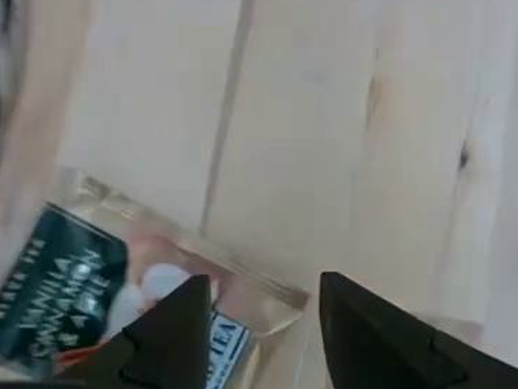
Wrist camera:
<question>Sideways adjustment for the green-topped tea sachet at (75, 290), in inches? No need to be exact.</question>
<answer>Probably 2 in to the left.</answer>
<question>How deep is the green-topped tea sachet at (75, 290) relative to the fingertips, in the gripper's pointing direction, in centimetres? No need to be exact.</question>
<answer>Approximately 1 cm.</answer>
